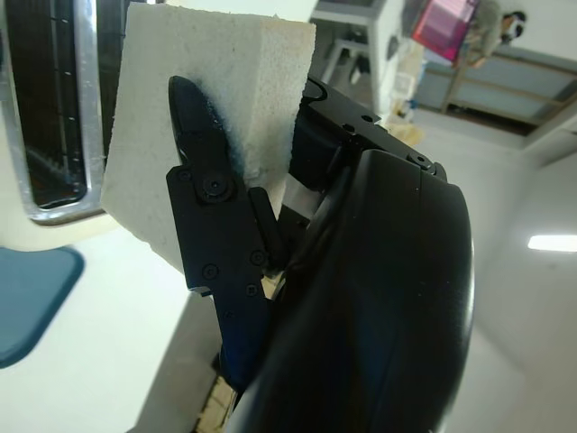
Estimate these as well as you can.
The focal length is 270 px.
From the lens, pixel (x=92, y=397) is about 49cm away.
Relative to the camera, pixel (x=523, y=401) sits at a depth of 259cm.
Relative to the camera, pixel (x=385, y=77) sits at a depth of 130cm.
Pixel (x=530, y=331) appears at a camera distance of 295cm.
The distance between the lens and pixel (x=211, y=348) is 276cm.
